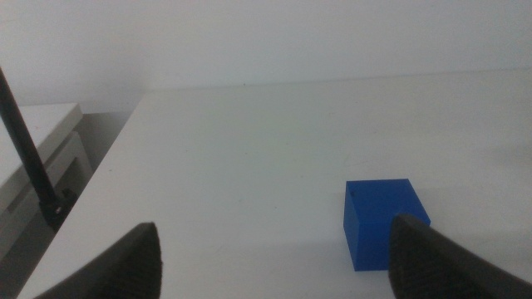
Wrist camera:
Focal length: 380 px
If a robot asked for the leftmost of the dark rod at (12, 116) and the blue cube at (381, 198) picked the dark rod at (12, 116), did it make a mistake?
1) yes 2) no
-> 2
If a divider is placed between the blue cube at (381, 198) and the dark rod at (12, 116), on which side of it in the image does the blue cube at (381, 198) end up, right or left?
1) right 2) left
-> 1
